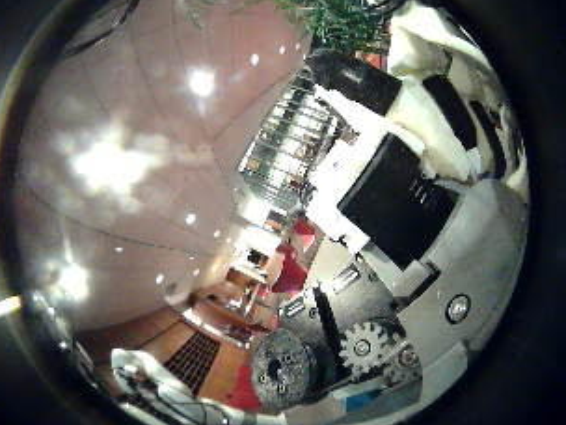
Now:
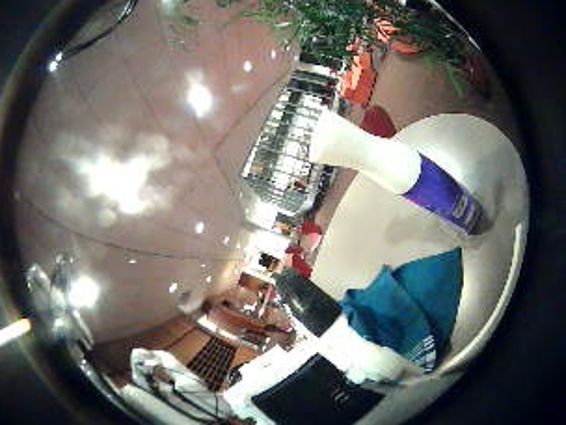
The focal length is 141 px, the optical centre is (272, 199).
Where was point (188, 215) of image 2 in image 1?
[181, 205]
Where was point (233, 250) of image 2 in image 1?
[223, 245]
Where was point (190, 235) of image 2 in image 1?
[181, 226]
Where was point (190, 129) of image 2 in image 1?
[191, 118]
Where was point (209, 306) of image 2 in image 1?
[195, 300]
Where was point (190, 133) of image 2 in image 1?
[190, 121]
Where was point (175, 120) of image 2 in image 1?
[176, 106]
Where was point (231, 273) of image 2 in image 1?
[219, 267]
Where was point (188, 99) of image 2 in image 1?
[192, 89]
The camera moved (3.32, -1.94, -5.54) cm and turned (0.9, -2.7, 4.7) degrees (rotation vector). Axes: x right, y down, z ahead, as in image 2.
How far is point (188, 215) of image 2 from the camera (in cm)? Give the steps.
In image 1: (181, 205)
Lens distortion: too large to triangulate
Depth ≈ 288.3 cm
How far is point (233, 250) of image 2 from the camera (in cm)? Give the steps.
In image 1: (223, 245)
Lens distortion: small
Corrected for the turn = (223, 245) rotated by (-0.9, 2.7, -4.7) degrees = (234, 250)
Shift in x = 234 − 233 = 1 px, too small to triangulate
Depth ≈ 561.6 cm
